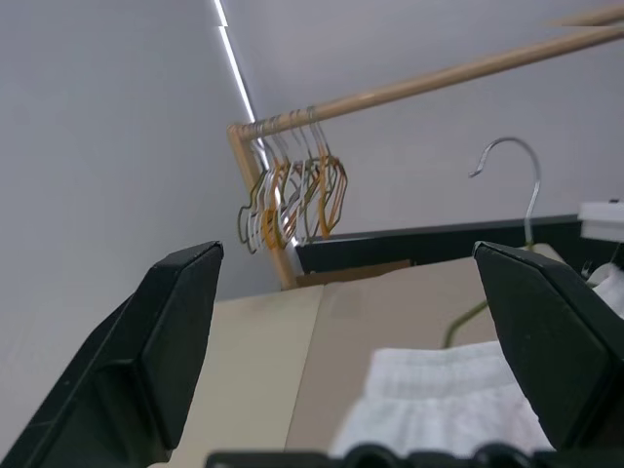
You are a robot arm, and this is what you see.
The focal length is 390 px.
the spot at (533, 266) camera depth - 8.0 cm.
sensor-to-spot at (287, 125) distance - 68.0 cm.
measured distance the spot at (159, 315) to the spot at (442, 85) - 64.7 cm.
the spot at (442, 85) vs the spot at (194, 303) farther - The spot at (442, 85).
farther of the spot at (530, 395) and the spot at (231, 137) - The spot at (231, 137).
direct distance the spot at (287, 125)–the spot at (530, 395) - 64.7 cm.
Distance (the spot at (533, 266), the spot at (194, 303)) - 7.2 cm.
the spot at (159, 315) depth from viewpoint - 6.8 cm.
